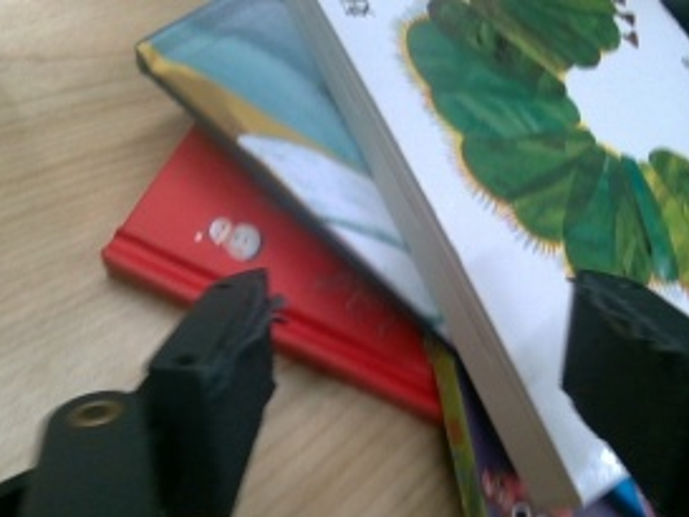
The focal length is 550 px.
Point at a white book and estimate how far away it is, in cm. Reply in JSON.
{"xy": [564, 147], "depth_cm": 14.3}
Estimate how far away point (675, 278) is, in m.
0.14
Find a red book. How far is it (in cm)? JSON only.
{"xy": [208, 230], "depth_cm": 13.9}
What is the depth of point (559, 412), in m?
0.12
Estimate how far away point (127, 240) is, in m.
0.13
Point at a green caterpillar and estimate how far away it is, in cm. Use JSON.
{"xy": [649, 220], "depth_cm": 14.3}
